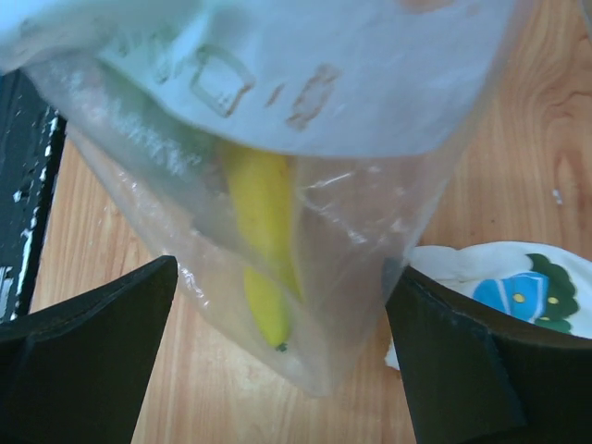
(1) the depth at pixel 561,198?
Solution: 22 cm
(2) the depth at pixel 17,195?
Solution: 28 cm
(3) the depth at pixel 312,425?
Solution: 22 cm
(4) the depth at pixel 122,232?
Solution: 26 cm
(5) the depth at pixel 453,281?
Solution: 20 cm
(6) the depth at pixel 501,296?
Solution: 19 cm
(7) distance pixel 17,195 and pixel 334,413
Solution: 29 cm
